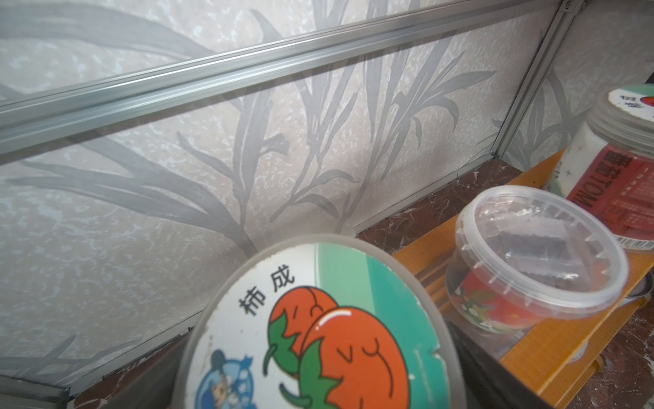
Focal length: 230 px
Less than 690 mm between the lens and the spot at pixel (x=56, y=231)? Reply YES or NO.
YES
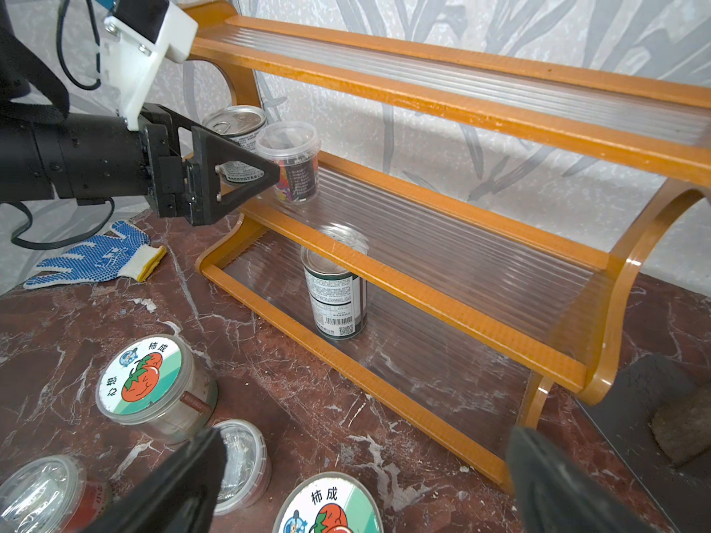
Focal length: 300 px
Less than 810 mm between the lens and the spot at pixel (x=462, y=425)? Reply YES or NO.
YES
